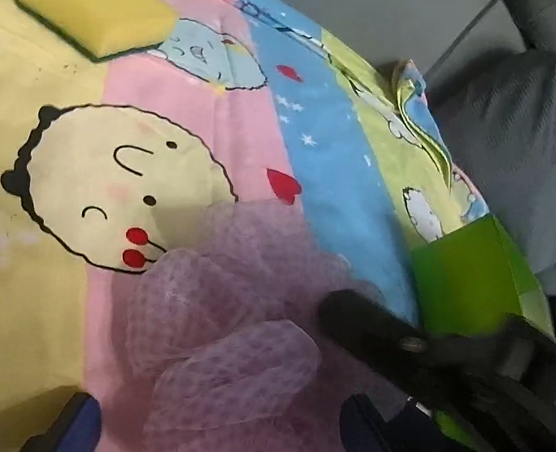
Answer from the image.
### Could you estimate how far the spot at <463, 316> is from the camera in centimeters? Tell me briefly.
Roughly 22.1 centimeters.

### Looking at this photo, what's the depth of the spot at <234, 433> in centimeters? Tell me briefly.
It's roughly 10.3 centimeters from the lens.

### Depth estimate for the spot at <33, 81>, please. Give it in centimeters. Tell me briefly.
14.7 centimeters, roughly.

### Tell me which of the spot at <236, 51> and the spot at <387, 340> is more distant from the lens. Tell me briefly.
My answer is the spot at <236, 51>.

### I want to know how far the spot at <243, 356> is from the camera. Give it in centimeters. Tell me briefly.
The camera is 10.9 centimeters from the spot at <243, 356>.

